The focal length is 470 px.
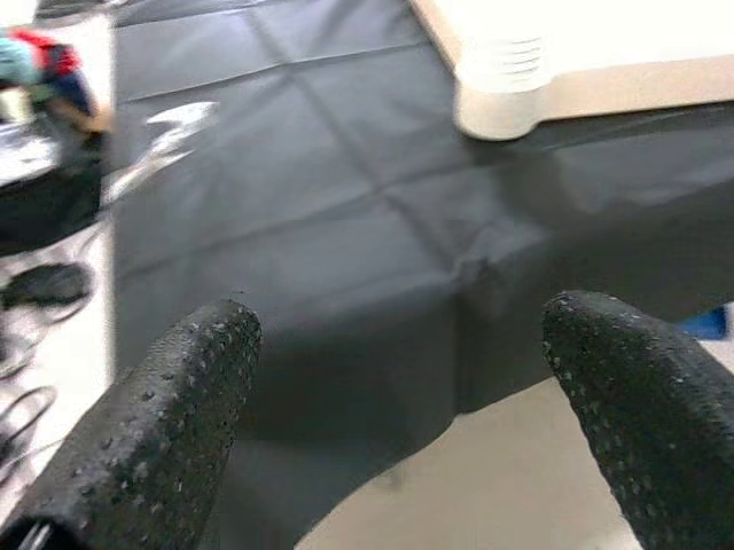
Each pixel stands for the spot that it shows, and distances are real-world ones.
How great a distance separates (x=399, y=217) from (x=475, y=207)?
0.05 m

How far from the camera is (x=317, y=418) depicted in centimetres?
24.7

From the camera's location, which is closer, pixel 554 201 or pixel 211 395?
pixel 211 395

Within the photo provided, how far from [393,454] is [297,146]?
0.22 m

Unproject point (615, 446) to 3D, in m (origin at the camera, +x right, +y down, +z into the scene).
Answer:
(0.039, 0.029, 0.076)

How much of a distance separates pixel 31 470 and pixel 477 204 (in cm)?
95.6

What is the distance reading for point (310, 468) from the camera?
9.86 inches

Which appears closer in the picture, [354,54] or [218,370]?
[218,370]

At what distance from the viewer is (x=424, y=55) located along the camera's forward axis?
43.4 centimetres

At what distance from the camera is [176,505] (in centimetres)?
6.3

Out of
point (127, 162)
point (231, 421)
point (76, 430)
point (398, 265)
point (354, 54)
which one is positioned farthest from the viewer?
point (354, 54)

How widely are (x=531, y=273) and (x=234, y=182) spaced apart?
0.19m

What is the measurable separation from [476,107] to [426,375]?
183 mm

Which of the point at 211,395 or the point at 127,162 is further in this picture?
the point at 127,162

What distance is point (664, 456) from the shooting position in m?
0.07

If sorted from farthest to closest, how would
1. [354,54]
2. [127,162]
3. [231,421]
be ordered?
[354,54] > [127,162] > [231,421]

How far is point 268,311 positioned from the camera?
235 mm

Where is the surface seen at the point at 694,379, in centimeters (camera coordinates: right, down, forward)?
(4.4, 1.5, 6.5)

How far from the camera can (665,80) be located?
1.105 ft

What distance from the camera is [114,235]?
279 mm

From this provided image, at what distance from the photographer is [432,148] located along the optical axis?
1.077 ft

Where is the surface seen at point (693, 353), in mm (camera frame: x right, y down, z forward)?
(47, 12, 70)

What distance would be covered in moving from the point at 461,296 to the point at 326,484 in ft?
0.42
